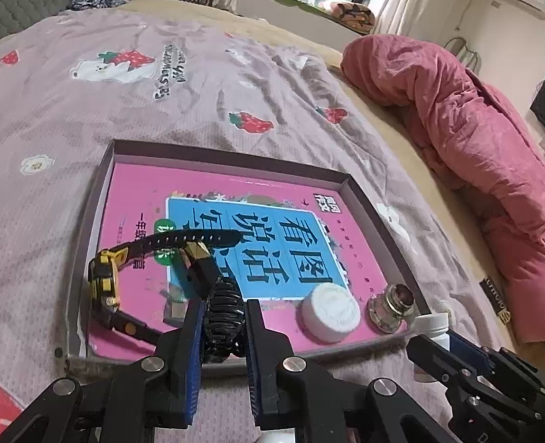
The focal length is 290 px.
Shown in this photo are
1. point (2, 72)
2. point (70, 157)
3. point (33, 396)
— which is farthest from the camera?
point (2, 72)

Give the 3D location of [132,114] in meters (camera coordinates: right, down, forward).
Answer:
(-0.179, -0.143, 0.333)

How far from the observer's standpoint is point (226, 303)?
0.376ft

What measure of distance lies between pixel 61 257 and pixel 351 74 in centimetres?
106.1

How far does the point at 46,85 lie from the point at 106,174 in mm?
245

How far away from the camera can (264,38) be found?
1.02 m

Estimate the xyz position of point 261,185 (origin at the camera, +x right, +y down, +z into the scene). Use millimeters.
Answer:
(-13, -42, 340)

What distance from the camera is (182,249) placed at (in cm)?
22.0

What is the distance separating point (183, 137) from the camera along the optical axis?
33.9 centimetres

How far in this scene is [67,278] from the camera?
0.17 metres

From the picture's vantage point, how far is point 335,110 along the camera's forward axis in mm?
594

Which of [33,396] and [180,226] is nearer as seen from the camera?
[33,396]

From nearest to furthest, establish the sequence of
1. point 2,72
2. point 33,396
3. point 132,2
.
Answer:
point 33,396, point 2,72, point 132,2

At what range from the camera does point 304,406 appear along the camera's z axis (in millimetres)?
59

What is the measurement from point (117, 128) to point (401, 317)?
36.9 cm

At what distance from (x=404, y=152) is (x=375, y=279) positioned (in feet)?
1.69

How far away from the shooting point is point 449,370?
0.440ft

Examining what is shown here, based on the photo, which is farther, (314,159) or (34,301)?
(314,159)

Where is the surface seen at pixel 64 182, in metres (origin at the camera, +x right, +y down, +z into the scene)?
(-0.194, -0.040, 0.224)

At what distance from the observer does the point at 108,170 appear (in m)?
0.25

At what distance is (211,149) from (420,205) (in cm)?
34.9

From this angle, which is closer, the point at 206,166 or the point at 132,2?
the point at 206,166

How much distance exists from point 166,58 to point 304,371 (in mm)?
590
